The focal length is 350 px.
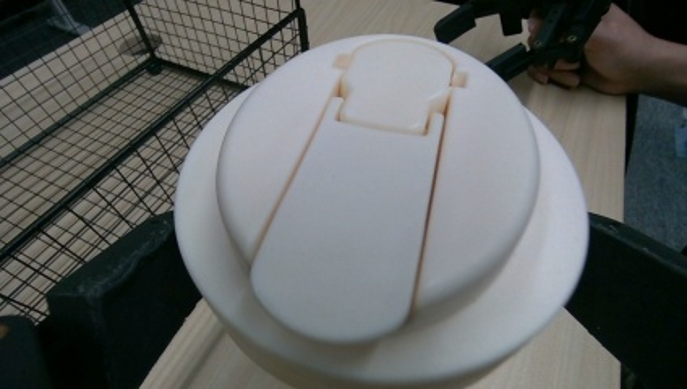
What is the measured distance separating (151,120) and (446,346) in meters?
0.36

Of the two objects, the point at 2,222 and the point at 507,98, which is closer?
the point at 507,98

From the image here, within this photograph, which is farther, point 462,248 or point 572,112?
point 572,112

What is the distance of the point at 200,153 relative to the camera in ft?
0.23

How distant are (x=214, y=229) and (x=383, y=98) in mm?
38

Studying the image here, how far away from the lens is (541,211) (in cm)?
6.0

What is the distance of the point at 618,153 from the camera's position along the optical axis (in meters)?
0.30

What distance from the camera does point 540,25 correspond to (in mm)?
294

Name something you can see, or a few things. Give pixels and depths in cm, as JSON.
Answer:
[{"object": "cream lid", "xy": [381, 201], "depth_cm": 5.3}]

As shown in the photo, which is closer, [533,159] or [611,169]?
[533,159]

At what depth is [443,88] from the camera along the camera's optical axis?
66mm

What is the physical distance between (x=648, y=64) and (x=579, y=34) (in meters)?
0.11

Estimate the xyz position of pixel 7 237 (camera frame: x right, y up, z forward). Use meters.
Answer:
(-0.249, -0.032, 0.259)

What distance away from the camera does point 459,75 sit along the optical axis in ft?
0.23

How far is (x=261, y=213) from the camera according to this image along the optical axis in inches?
2.03

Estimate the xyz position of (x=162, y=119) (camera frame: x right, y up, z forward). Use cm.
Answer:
(-9.4, 3.9, 18.2)

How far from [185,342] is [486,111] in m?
0.22

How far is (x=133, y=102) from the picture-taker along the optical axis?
0.35m
